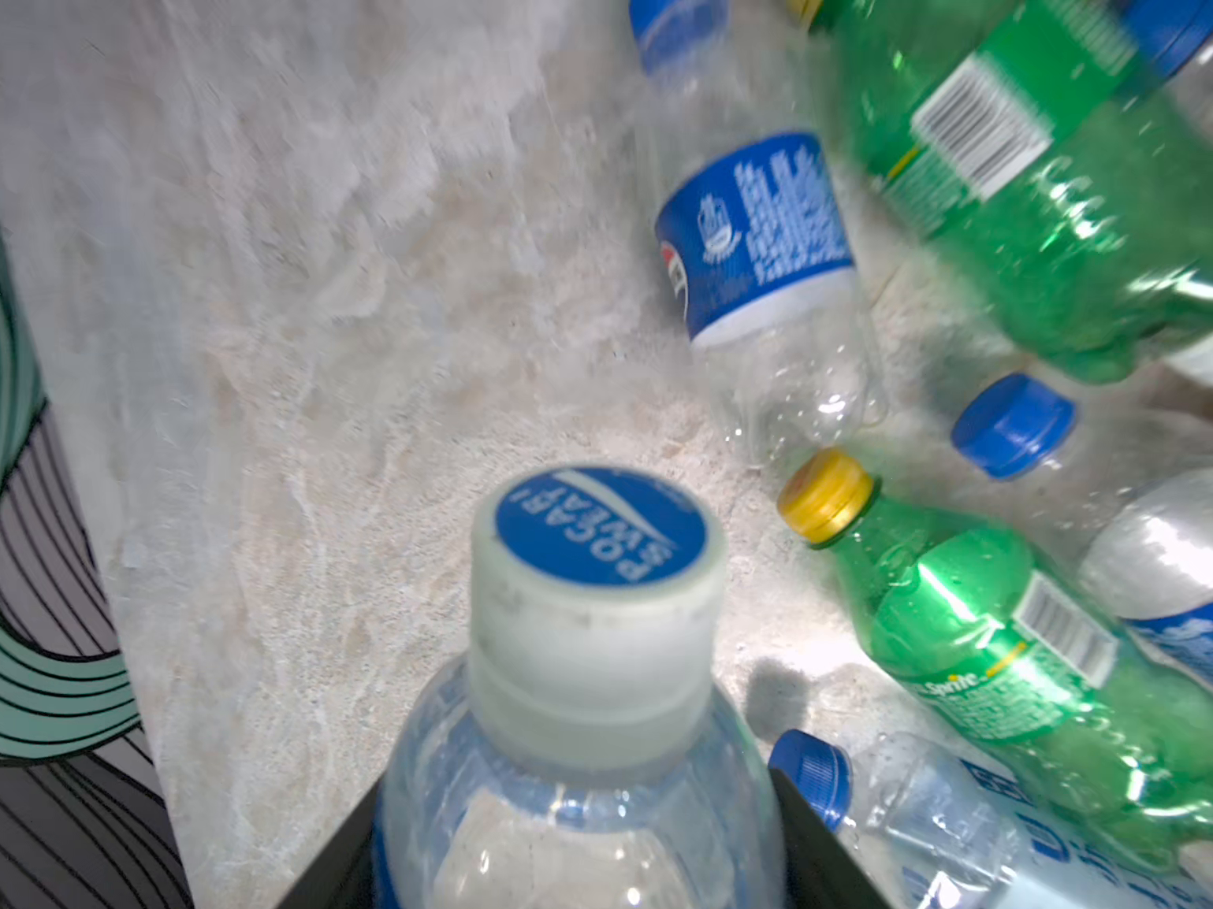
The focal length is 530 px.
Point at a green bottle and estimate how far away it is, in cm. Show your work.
Pixel: (1122, 746)
Edge pixels: (966, 737), (1083, 595)
Span in the image = √((1083 - 966)² + (737 - 595)²) = 184 px
True span ≈ 5.4 cm
Distance from the camera = focal length · true span / span in the image = 530 · 5.4 / 184 = 15.6 cm
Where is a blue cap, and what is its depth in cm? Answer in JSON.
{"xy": [1017, 418], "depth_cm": 16.8}
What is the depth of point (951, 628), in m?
0.161
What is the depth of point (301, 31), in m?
0.229
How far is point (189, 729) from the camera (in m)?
0.285
